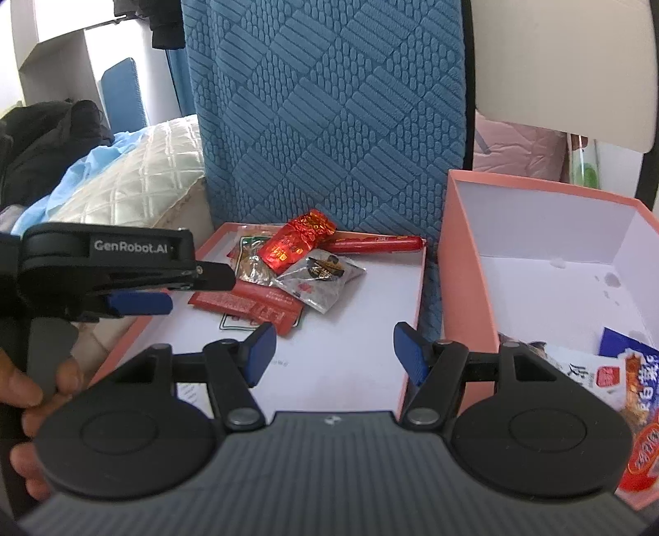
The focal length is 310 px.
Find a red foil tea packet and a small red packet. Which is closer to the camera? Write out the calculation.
Red foil tea packet: pixel (305, 231), depth ≈ 36.4 cm
Small red packet: pixel (255, 302), depth ≈ 31.1 cm
Comparison: 31.1 < 36.4
Answer: small red packet
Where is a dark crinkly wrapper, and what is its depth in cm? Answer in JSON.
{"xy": [316, 280], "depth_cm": 32.3}
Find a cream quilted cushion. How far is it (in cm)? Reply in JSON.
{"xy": [152, 177], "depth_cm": 35.0}
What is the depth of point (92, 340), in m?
0.237
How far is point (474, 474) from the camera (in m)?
0.038
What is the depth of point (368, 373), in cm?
25.1
